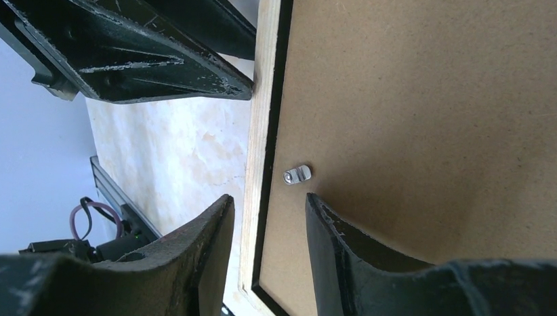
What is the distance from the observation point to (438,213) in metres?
0.10

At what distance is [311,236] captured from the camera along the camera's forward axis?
0.12 metres

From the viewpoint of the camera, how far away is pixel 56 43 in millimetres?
122

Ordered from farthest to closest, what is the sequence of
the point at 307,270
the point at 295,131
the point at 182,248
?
1. the point at 307,270
2. the point at 295,131
3. the point at 182,248

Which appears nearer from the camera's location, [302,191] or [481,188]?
[481,188]

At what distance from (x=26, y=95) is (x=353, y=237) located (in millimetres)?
655

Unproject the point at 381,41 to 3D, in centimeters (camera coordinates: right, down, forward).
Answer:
(3.7, -4.2, 10.5)

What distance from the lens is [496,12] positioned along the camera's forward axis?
8.0cm

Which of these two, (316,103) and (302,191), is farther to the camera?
(302,191)

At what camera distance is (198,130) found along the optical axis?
0.25 metres

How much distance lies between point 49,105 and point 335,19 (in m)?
0.63

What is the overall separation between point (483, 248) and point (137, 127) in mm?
368

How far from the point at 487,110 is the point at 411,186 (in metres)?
0.04

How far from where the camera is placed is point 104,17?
4.62 inches

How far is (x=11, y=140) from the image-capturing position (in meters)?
0.53

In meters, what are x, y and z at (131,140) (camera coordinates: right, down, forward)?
(-0.200, -0.023, 0.395)

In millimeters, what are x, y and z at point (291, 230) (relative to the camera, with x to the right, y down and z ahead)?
(7, 42, 170)

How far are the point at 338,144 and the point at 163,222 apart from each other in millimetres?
316

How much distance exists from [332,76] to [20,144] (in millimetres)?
651

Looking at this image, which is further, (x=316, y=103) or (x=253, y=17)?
(x=253, y=17)

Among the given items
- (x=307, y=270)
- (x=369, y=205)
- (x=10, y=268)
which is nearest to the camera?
(x=10, y=268)

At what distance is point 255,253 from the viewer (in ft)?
0.65

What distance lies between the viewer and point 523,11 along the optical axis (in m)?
0.08
